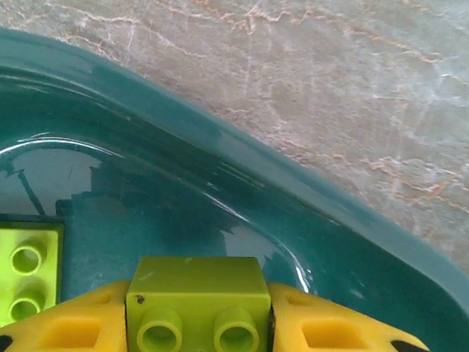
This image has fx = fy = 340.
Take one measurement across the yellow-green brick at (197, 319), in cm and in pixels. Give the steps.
Real span ≈ 3.1 cm
Edge pixels: (126, 319), (273, 319)
Span in pixels = 273 − 126 = 147 px
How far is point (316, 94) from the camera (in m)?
0.129
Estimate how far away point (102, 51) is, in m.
0.113
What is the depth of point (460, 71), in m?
0.139
